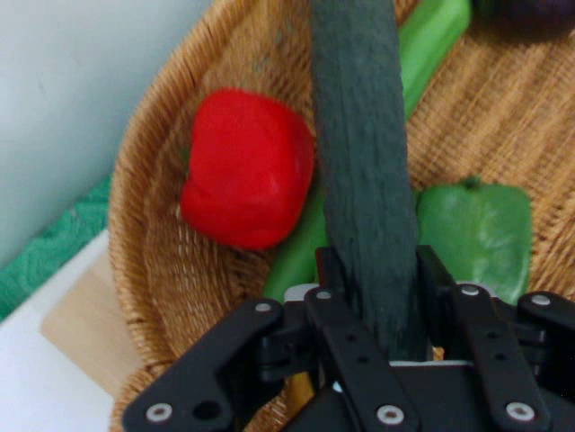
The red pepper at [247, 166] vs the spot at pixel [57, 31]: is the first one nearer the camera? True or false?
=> True.
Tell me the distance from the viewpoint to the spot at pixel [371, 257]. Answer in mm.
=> 176
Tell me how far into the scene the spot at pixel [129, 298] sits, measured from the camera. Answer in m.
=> 0.249
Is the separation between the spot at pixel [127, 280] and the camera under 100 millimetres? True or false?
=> False.
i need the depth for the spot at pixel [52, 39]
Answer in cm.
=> 41.5
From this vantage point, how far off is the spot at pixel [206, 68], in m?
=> 0.299
